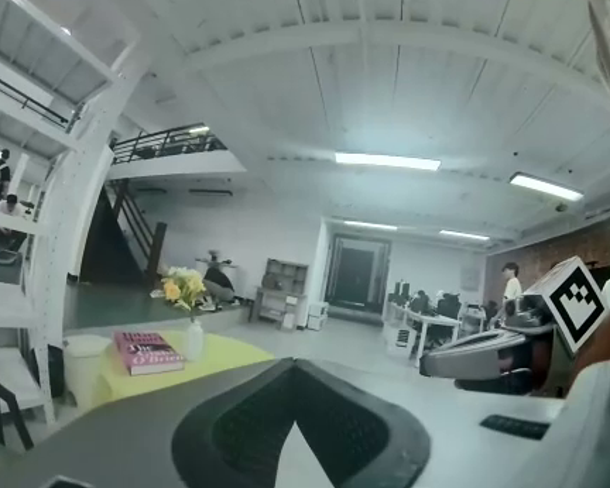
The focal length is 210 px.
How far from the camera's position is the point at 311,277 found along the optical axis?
166.60 inches

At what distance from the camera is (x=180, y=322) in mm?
2284

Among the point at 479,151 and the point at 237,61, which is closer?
the point at 237,61

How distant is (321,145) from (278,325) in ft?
11.152

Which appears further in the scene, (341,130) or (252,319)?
(252,319)

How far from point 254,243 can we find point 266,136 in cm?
239.3

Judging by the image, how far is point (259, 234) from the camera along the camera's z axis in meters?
4.629

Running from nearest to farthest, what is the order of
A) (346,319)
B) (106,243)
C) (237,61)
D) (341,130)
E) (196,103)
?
(237,61) → (196,103) → (341,130) → (106,243) → (346,319)

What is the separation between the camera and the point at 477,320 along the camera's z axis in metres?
5.081

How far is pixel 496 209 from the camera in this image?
3420mm

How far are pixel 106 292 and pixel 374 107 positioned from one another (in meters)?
4.144

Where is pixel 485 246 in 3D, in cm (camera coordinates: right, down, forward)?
(567.1, 4.4, 559.8)

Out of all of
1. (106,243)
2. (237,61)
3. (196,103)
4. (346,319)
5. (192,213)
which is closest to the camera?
(237,61)

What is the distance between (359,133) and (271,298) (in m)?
3.361

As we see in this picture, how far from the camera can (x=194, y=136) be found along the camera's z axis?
177.71 inches

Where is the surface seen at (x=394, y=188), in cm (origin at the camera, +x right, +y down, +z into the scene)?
(166.3, -103.8, 373.5)

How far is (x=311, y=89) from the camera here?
193.0cm

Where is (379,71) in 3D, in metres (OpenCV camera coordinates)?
(0.671, -1.550, 1.556)

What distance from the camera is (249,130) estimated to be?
277.4cm

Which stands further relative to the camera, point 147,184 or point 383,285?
point 383,285

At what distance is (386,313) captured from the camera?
20.106 ft

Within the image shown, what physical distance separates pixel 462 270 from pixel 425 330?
443.1 cm

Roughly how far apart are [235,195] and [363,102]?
3.810 metres
